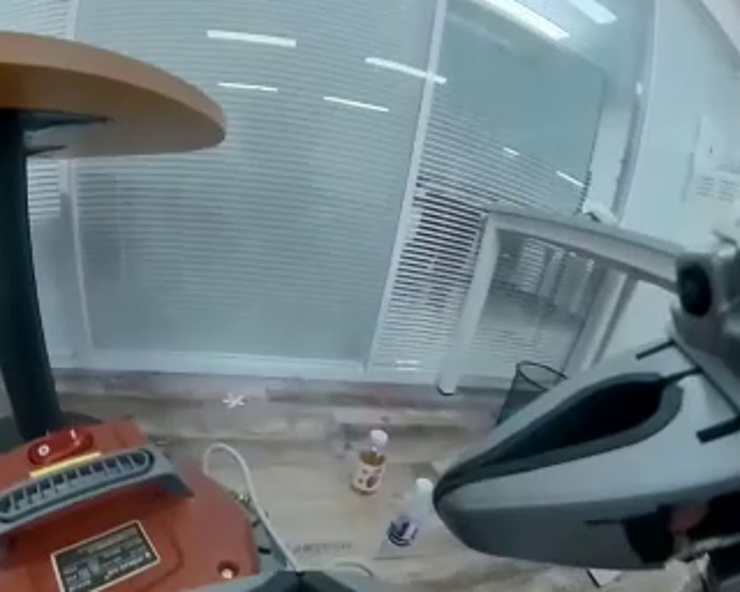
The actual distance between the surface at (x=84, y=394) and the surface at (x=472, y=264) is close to 1.47 metres.
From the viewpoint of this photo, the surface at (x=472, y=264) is 1.40 metres away.
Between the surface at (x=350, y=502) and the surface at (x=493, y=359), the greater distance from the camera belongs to the surface at (x=493, y=359).
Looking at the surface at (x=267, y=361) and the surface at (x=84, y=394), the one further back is the surface at (x=267, y=361).
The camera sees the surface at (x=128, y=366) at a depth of 1.05 metres.
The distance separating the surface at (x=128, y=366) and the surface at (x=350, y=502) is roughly 0.93 metres.
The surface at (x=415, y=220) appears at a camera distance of 1.27 metres.
